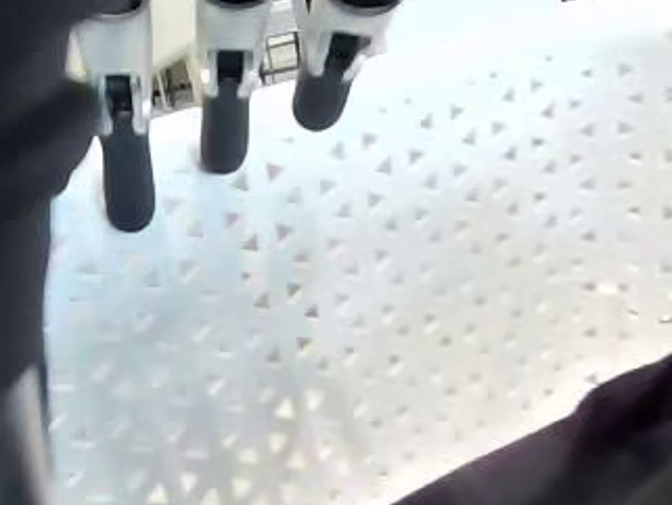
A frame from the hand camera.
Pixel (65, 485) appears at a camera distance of 6.3 inches.
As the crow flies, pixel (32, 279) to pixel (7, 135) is 0.6 inches.
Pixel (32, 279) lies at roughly 2.2 inches from the camera.
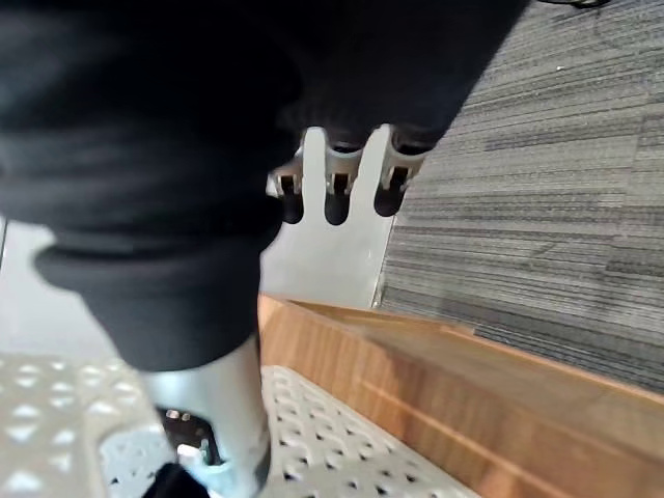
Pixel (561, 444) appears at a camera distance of 4.6 inches.
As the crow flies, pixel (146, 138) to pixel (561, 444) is 6.2 inches.
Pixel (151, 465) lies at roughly 4.3 inches from the camera.
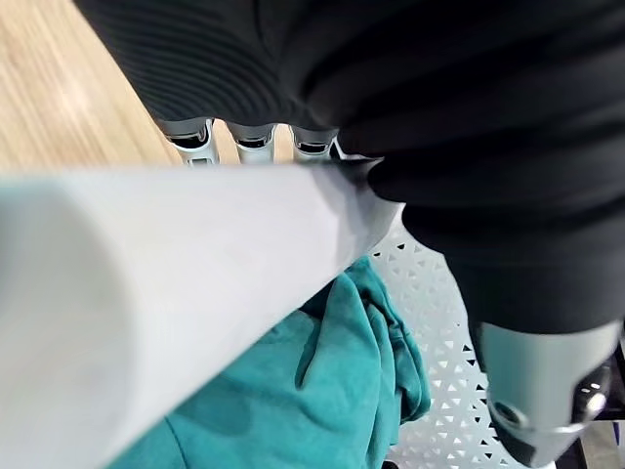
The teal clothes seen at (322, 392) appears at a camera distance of 6.1 inches.
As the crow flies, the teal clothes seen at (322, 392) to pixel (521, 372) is 4.1 inches.
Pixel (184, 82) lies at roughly 3.0 inches from the camera.
